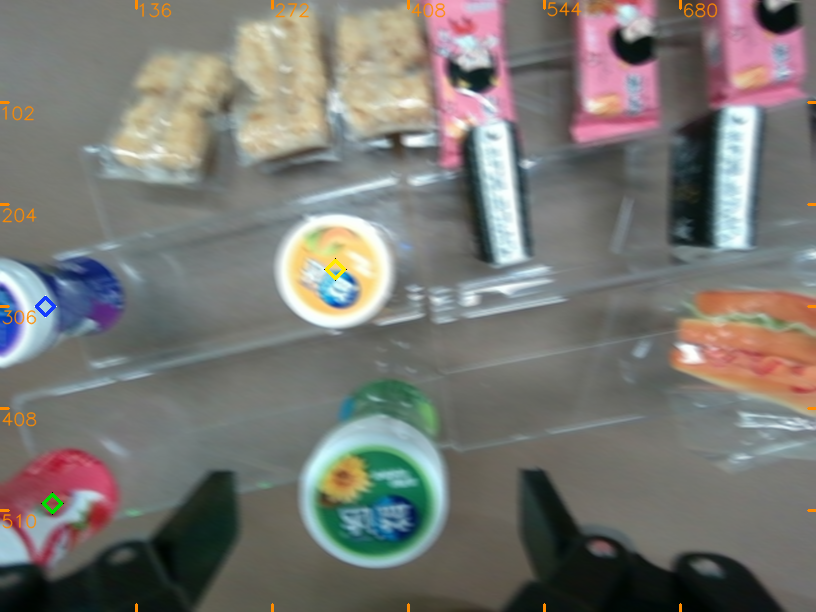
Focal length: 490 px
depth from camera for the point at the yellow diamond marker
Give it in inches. Maybe 9.3 inches.
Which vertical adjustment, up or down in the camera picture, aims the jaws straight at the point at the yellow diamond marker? Go up to aim at the point at the yellow diamond marker.
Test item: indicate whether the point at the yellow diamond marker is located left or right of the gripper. Left, judging by the image.
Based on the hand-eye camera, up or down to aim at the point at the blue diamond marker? Needs to go up.
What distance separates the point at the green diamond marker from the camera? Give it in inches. Somewhere near 9.1 inches.
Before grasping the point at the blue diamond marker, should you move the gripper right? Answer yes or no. no
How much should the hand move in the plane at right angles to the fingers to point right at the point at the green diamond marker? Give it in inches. 6.4 inches left and 1.9 inches down in the gripper frame.
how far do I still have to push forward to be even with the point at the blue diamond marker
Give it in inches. 3.8 inches forward.
